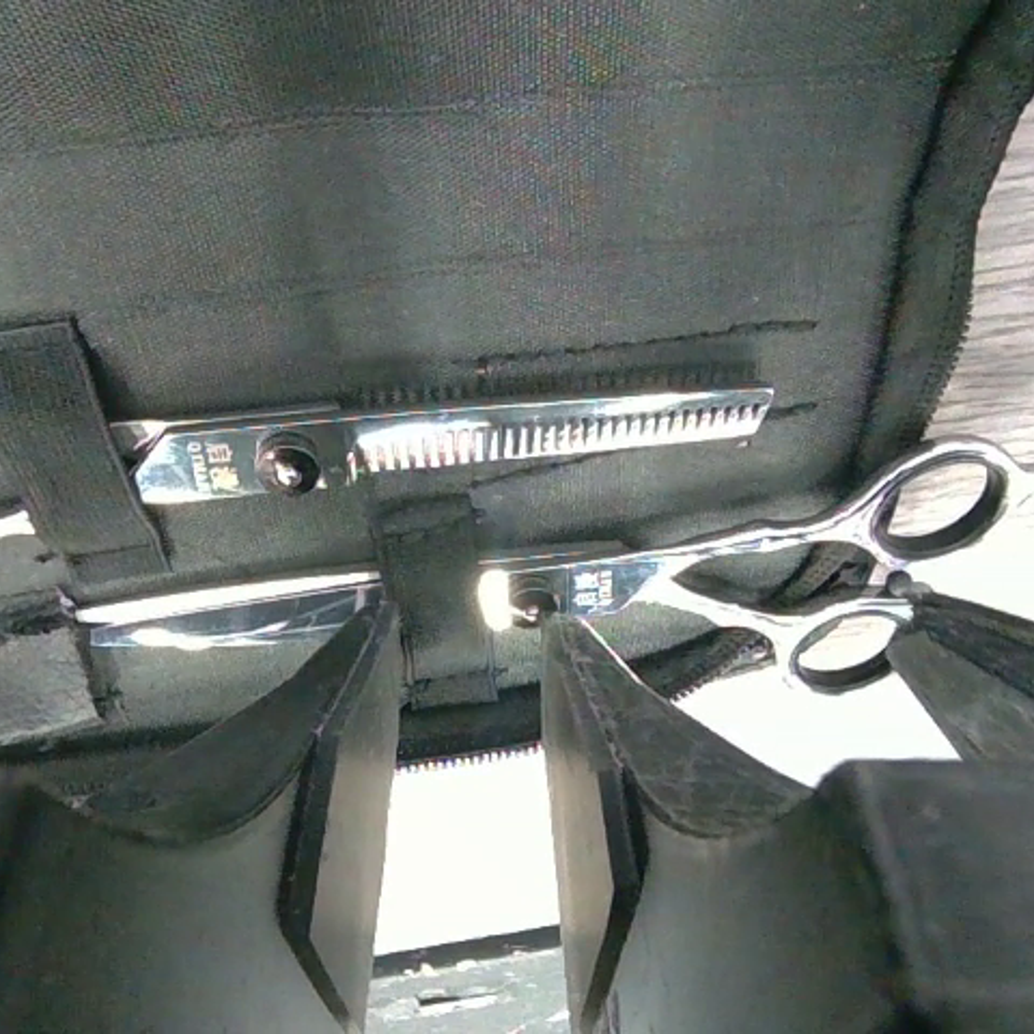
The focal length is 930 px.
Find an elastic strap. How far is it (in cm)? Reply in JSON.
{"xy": [35, 399], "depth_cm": 12.2}
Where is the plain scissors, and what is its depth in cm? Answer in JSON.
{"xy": [561, 582], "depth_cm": 15.0}
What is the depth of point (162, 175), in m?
0.114
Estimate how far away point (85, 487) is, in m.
0.128
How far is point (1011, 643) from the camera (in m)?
0.113
